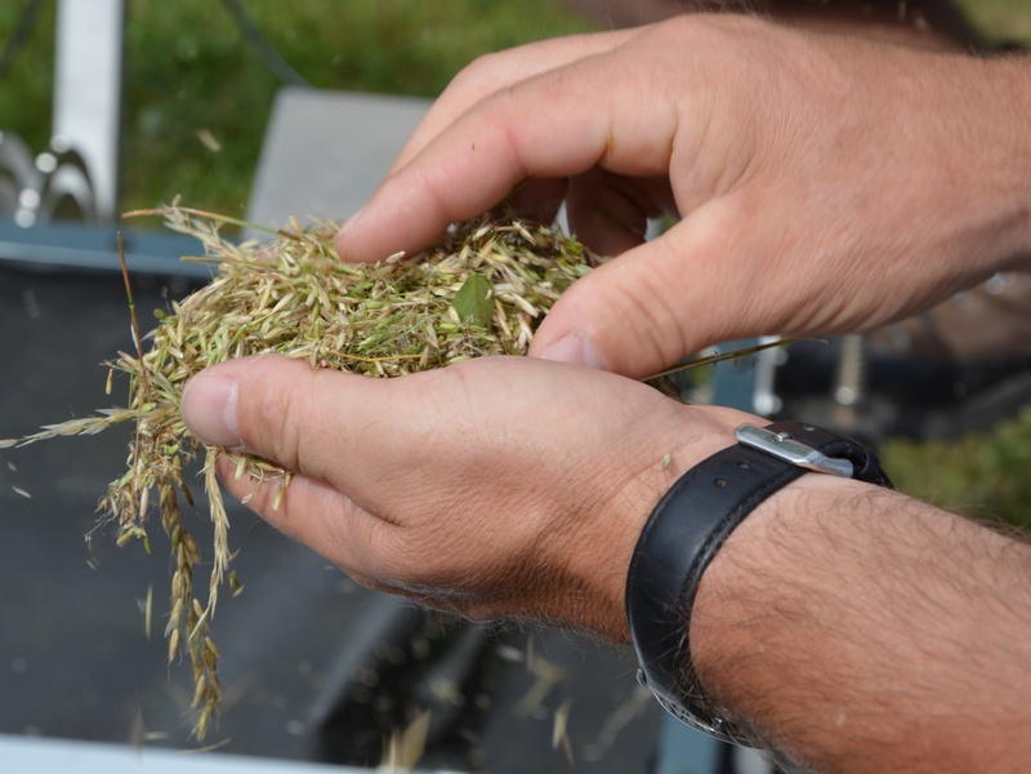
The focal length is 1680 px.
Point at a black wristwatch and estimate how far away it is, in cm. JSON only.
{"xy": [704, 535], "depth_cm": 32.4}
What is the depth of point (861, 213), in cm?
37.5
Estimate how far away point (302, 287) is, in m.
0.366
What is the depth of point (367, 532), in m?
0.358
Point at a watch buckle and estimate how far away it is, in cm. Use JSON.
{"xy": [791, 450], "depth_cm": 34.1}
